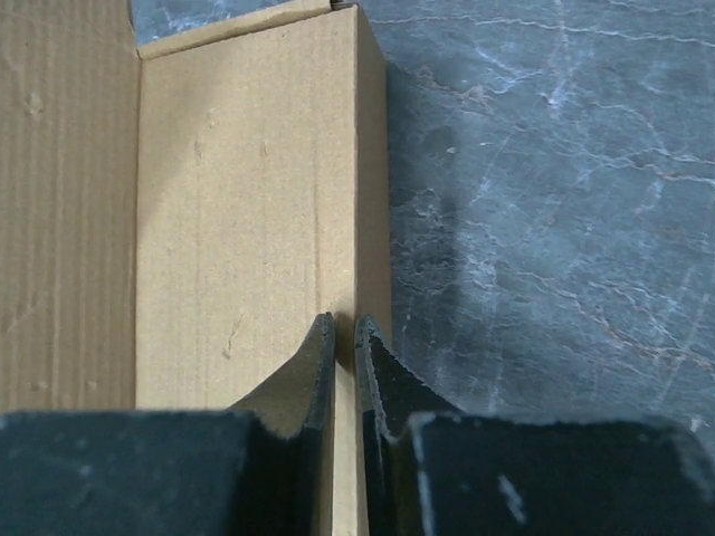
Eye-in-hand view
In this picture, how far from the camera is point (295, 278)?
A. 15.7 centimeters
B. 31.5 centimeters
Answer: A
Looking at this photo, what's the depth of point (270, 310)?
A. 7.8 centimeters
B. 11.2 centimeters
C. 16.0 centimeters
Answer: C
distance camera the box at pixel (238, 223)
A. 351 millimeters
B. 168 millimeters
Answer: B
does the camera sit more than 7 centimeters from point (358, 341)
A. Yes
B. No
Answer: A
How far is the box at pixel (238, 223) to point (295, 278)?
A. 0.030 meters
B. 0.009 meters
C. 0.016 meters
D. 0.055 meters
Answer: A
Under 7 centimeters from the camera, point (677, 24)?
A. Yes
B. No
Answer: B
